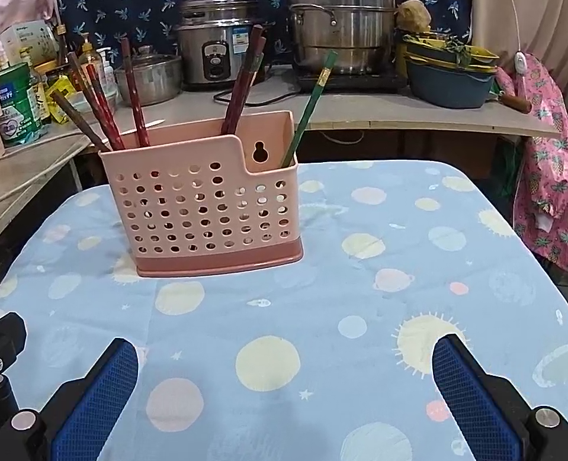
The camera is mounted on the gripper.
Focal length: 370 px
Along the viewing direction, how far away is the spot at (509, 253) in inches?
14.6 in

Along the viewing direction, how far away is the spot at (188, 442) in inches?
8.9 in

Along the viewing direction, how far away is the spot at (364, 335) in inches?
11.8 in

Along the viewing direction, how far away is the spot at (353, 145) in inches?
30.8 in

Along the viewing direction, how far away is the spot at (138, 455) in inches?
8.5 in

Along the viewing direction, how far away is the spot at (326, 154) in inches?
30.9 in

